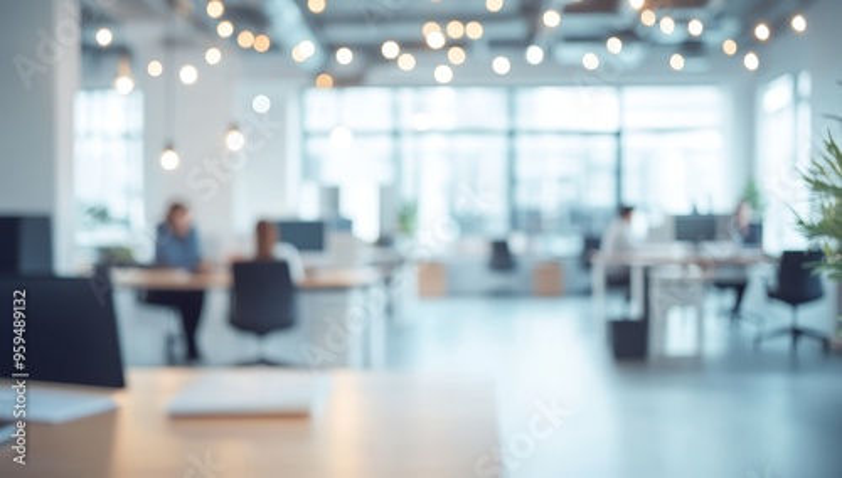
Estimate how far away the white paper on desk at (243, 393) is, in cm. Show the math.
Edge pixels: (171, 399), (318, 399)
Actual size ~ 33.7 cm
Apparent size = 318 - 171 = 147 px
Focal length ~ 870 px
Distance = focal length * actual size / apparent size = 870 * 33.7 / 147 = 199.4 cm
